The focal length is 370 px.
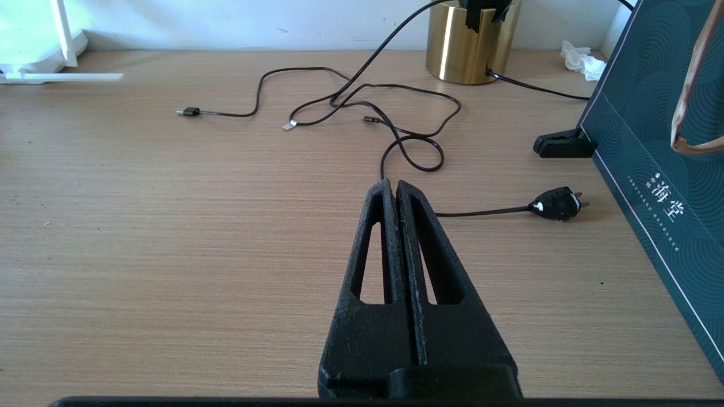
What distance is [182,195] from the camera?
0.382m

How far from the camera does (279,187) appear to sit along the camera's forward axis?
0.388 metres

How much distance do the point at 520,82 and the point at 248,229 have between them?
40.8cm

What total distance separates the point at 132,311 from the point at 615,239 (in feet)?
1.400

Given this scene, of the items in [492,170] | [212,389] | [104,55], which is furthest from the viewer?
[104,55]

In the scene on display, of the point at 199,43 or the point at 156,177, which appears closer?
the point at 156,177

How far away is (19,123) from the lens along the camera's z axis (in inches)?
18.69

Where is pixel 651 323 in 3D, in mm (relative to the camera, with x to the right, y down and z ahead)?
(222, 92, 282)

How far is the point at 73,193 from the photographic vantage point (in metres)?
0.387

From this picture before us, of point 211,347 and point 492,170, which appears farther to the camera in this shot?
point 492,170

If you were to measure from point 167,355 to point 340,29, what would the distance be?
51.5cm

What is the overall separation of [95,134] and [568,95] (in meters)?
0.619

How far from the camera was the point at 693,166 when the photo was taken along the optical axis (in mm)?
280

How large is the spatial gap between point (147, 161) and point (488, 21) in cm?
44.5

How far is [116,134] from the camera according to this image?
1.496 ft

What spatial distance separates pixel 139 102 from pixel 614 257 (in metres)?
0.598

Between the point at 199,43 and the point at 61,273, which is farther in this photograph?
the point at 199,43

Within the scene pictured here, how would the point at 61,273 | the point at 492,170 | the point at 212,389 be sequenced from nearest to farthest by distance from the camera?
1. the point at 212,389
2. the point at 61,273
3. the point at 492,170

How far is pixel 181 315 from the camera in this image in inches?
11.48

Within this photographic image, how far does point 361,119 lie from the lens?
1.540 feet

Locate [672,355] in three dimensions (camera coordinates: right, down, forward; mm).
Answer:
(224, 109, 266)

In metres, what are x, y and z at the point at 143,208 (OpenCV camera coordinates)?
(-0.227, 0.003, 0.371)

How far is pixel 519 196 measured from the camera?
0.376 metres
